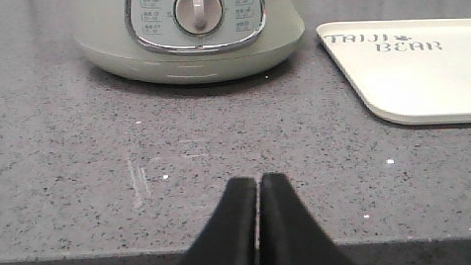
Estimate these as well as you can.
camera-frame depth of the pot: 0.40 meters
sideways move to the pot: Left: 0.05 meters
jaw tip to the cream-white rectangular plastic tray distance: 0.43 meters
